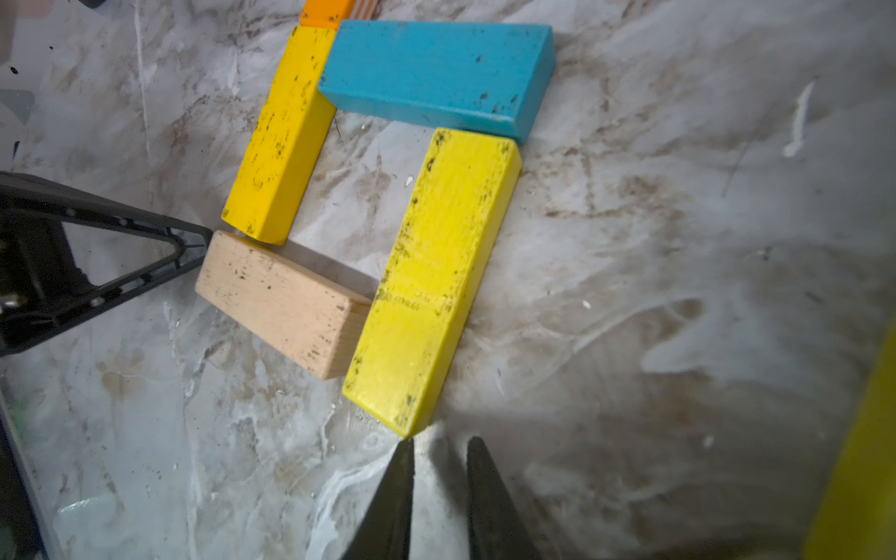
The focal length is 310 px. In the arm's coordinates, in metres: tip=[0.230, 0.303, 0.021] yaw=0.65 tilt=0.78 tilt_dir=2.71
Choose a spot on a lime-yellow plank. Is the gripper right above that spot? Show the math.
Lime-yellow plank: at (436, 276)
Spot straight below the gripper: (452, 451)
Error right in the picture ~ 0.002 m
Error up in the picture ~ 0.051 m
Picture right, in the arm's axes = (cos(yaw), sin(yaw)) = (cos(0.65), sin(0.65)) = (0.796, 0.605)
Picture up, in the arm's axes = (-sin(yaw), cos(yaw)) = (-0.605, 0.796)
Move = error right * picture right + error up * picture up = 0.002 * (0.796, 0.605) + 0.051 * (-0.605, 0.796) = (-0.029, 0.042) m
New position = tip + move = (0.230, 0.303) + (-0.029, 0.042) = (0.201, 0.345) m
Distance to move = sqrt((-0.029)**2 + 0.042**2) = 0.051 m
Lined up (within 0.02 m)? 0.051 >= 0.02, so no
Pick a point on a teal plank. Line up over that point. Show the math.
Teal plank: at (436, 73)
Spot straight below the gripper: (452, 451)
Error right in the picture ~ 0.004 m
Error up in the picture ~ 0.115 m
Picture right, in the arm's axes = (cos(yaw), sin(yaw)) = (cos(0.65), sin(0.65)) = (0.796, 0.605)
Picture up, in the arm's axes = (-sin(yaw), cos(yaw)) = (-0.605, 0.796)
Move = error right * picture right + error up * picture up = 0.004 * (0.796, 0.605) + 0.115 * (-0.605, 0.796) = (-0.066, 0.094) m
New position = tip + move = (0.230, 0.303) + (-0.066, 0.094) = (0.164, 0.397) m
Distance to move = sqrt((-0.066)**2 + 0.094**2) = 0.115 m
Lined up already (within 0.02 m)? 0.115 >= 0.02, so no
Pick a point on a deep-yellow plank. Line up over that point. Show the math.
Deep-yellow plank: at (278, 136)
Spot straight below the gripper: (452, 451)
Error right in the picture ~ -0.073 m
Error up in the picture ~ 0.114 m
Picture right, in the arm's axes = (cos(yaw), sin(yaw)) = (cos(0.65), sin(0.65)) = (0.796, 0.605)
Picture up, in the arm's axes = (-sin(yaw), cos(yaw)) = (-0.605, 0.796)
Move = error right * picture right + error up * picture up = -0.073 * (0.796, 0.605) + 0.114 * (-0.605, 0.796) = (-0.127, 0.047) m
New position = tip + move = (0.230, 0.303) + (-0.127, 0.047) = (0.103, 0.350) m
Distance to move = sqrt((-0.127)**2 + 0.047**2) = 0.135 m
Lined up already (within 0.02 m)? 0.135 >= 0.02, so no
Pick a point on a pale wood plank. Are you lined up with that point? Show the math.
Pale wood plank: at (281, 301)
Spot straight below the gripper: (452, 451)
Error right in the picture ~ -0.064 m
Error up in the picture ~ 0.048 m
Picture right, in the arm's axes = (cos(yaw), sin(yaw)) = (cos(0.65), sin(0.65)) = (0.796, 0.605)
Picture up, in the arm's axes = (-sin(yaw), cos(yaw)) = (-0.605, 0.796)
Move = error right * picture right + error up * picture up = -0.064 * (0.796, 0.605) + 0.048 * (-0.605, 0.796) = (-0.080, -0.001) m
New position = tip + move = (0.230, 0.303) + (-0.080, -0.001) = (0.150, 0.302) m
Distance to move = sqrt((-0.080)**2 + (-0.001)**2) = 0.080 m
Lined up (within 0.02 m)? 0.080 >= 0.02, so no
